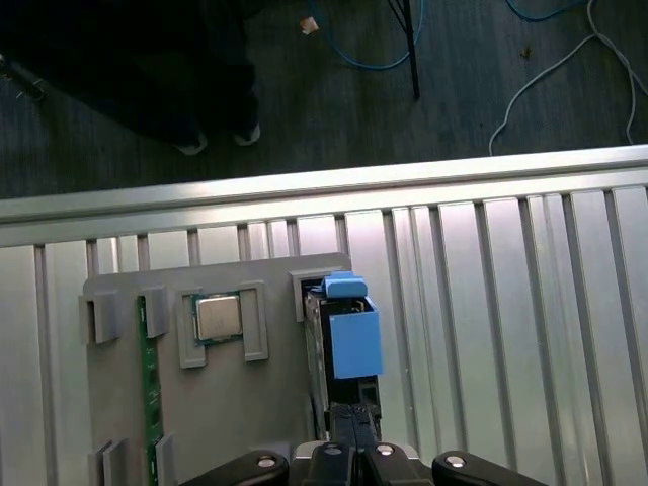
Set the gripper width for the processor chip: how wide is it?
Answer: 31 mm
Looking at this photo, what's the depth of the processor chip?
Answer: 296 mm
